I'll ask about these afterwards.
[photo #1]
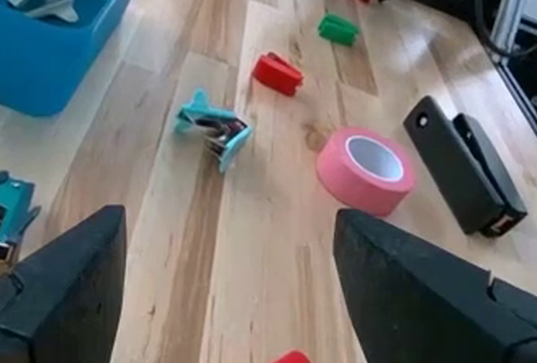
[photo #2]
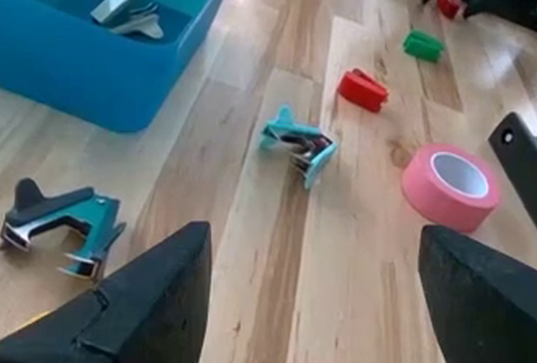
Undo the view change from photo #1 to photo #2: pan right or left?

right

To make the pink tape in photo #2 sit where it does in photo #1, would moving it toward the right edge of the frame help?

no

